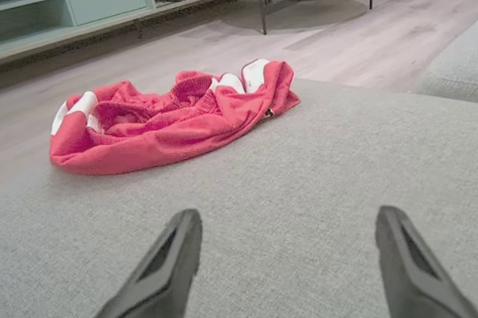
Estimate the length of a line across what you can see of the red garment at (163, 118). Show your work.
Real size ≈ 24.3 cm
Endpoints: (50, 141), (292, 93)
Apparent size = √((292 - 50)² + (141 - 93)²) = 247 px
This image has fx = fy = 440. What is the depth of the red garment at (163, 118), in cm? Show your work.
Distance = focal length × real size / apparent size = 440 × 24.3 / 247 = 43.3 cm
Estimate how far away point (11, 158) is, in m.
1.356
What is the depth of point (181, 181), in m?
0.374
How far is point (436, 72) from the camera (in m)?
0.667
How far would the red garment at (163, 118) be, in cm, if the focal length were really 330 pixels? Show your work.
Distance = focal length × real size / apparent size = 330 × 24.3 / 247 = 32.5 cm
